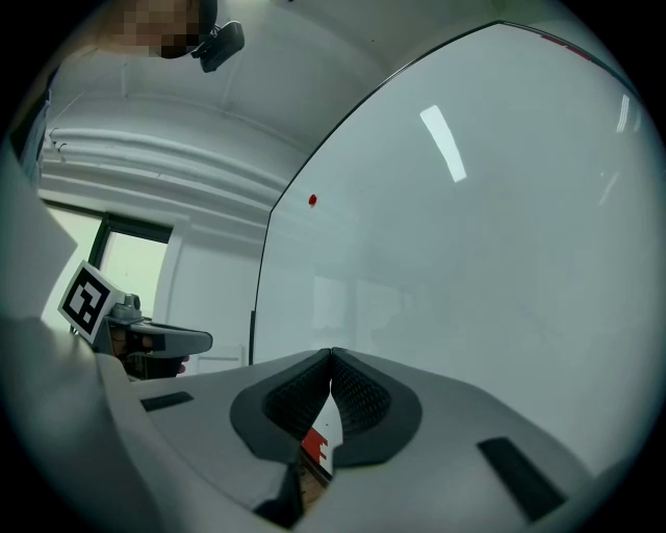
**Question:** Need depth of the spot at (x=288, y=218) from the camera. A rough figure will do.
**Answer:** Looking through the camera, the spot at (x=288, y=218) is about 55 cm away.

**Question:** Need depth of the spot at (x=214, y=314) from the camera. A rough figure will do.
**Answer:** Looking through the camera, the spot at (x=214, y=314) is about 105 cm away.

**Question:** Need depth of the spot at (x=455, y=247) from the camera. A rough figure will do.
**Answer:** Looking through the camera, the spot at (x=455, y=247) is about 13 cm away.

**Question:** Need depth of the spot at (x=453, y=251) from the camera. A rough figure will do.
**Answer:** Looking through the camera, the spot at (x=453, y=251) is about 13 cm away.

